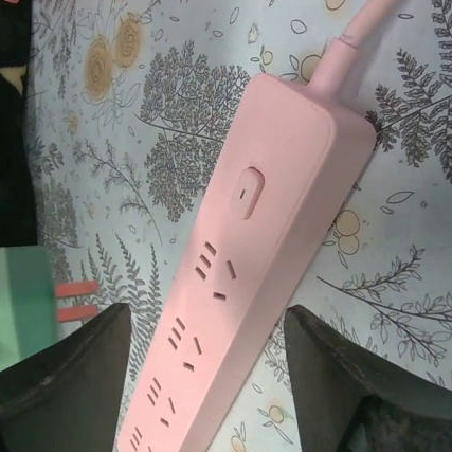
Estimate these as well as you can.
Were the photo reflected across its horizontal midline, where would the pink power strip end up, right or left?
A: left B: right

B

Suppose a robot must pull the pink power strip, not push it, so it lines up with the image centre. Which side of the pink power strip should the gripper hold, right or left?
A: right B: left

B

